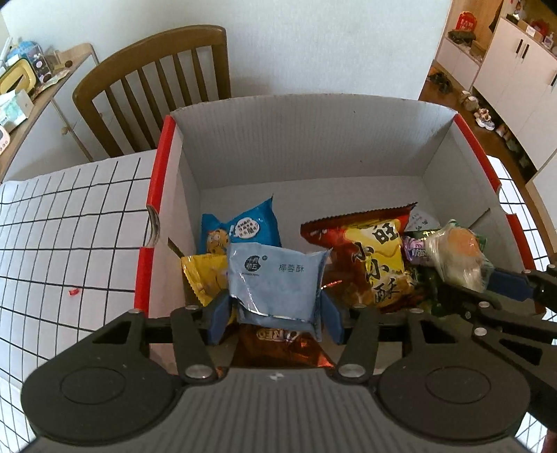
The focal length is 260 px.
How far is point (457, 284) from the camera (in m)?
0.146
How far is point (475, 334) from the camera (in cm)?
8.6
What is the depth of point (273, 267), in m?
0.158
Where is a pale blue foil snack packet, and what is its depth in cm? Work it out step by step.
Pixel: (275, 282)
Edges: (228, 276), (320, 287)
Apparent size = √((320 - 228)² + (287 - 276)²) = 93 px
Physical size ≈ 5.6 cm
Distance from the camera = focal length · physical size / apparent size = 260 · 5.6 / 93 = 15.7 cm
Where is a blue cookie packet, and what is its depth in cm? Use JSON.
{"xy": [254, 225], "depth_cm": 20.6}
